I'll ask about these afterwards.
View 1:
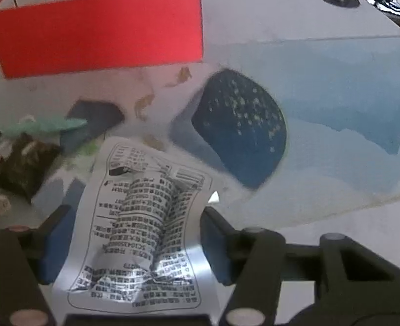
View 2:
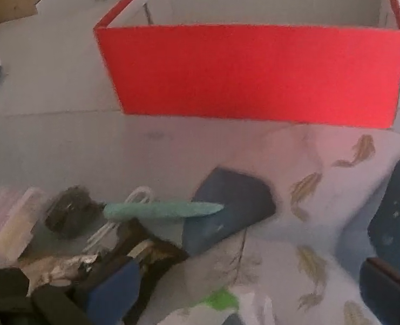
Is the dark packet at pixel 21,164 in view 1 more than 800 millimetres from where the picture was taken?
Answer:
no
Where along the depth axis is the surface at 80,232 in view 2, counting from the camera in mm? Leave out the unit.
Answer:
332
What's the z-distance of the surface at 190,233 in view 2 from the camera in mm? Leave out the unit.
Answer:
313
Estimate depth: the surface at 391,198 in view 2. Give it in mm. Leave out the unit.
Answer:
296
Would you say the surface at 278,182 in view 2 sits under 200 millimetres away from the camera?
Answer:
no
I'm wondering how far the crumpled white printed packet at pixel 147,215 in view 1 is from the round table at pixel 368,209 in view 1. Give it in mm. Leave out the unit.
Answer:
244
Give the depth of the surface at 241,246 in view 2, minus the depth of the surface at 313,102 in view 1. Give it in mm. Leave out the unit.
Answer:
-118
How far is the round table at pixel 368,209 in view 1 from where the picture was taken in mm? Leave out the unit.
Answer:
313
